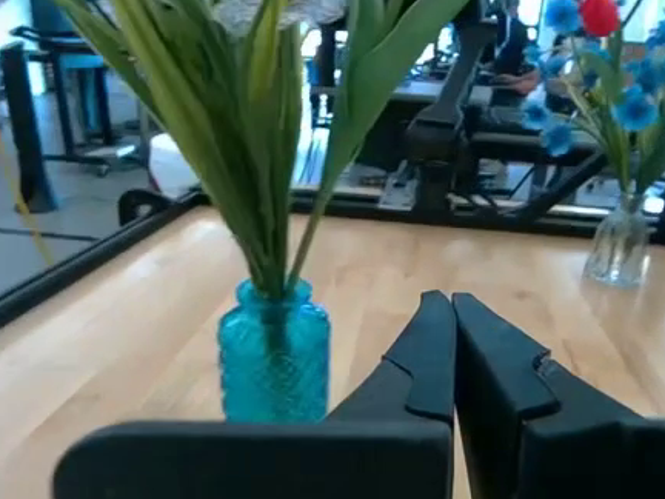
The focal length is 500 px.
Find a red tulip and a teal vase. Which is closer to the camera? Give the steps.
Red tulip: pixel (599, 8), depth ≈ 46.9 cm
Teal vase: pixel (273, 333), depth ≈ 23.3 cm
Depths: 23.3 < 46.9
Closer to the camera: teal vase
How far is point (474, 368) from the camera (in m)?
0.080
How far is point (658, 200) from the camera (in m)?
0.748
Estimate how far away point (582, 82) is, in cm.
53.2
